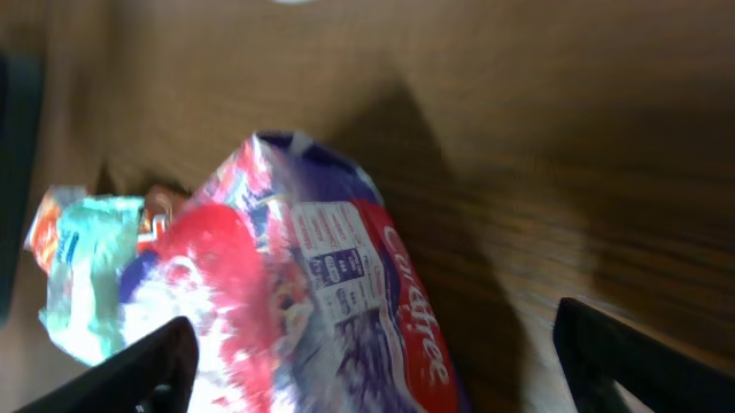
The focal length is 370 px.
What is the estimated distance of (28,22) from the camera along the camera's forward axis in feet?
1.44

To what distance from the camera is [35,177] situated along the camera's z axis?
15.84 inches

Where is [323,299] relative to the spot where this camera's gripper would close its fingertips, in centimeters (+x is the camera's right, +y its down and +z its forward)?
(-1.1, -0.9, 0.5)

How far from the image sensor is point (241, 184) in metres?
0.11

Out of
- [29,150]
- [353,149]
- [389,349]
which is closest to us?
[389,349]

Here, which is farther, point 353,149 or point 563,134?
point 353,149

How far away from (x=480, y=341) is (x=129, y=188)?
26.8 centimetres

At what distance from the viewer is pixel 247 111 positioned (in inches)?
7.92

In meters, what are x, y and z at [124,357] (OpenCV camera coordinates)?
(-0.047, 0.030, 0.072)

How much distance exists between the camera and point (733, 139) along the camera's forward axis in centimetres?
9.3

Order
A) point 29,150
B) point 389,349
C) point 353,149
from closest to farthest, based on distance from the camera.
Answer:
point 389,349, point 353,149, point 29,150

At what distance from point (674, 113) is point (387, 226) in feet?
0.29

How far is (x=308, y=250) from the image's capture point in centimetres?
10.4

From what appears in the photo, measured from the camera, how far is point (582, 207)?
0.11 meters

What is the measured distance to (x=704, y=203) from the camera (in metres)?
0.10

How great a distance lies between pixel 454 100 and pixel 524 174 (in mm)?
37

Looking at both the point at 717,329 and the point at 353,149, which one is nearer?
the point at 717,329

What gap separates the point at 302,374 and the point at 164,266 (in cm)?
6.3

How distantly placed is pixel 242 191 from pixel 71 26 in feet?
1.27

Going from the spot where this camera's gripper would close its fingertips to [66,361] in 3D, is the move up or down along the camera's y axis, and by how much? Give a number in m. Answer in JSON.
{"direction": "down", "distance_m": 0.106}

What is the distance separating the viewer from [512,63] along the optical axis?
4.87 inches

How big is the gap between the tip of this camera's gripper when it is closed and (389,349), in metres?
0.02

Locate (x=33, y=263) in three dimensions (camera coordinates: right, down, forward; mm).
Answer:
(-352, 62, 393)

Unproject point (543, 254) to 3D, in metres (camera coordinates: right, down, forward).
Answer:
(0.056, 0.015, 0.116)

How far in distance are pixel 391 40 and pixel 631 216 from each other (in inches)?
4.18

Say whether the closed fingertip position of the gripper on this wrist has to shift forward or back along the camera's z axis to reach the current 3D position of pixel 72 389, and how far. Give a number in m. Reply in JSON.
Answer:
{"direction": "back", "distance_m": 0.032}

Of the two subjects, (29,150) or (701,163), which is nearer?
(701,163)
